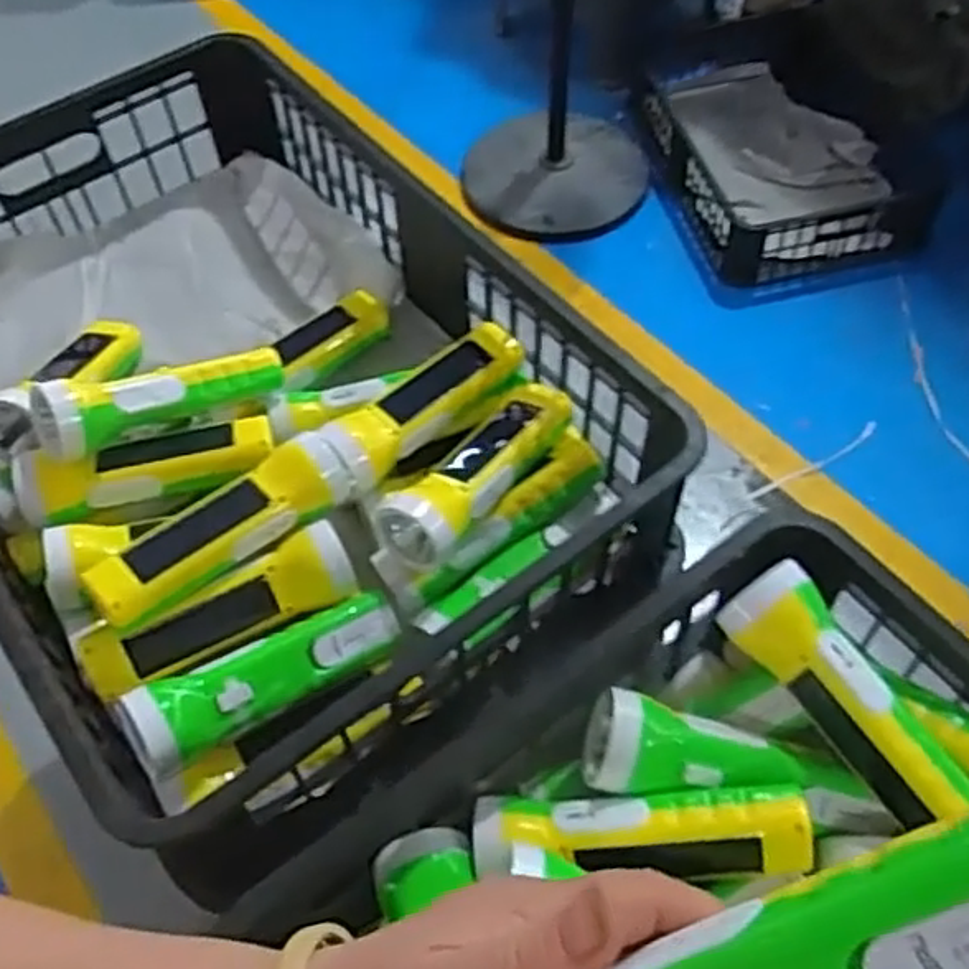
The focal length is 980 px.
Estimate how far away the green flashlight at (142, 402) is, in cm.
68.5
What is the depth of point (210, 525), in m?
0.603
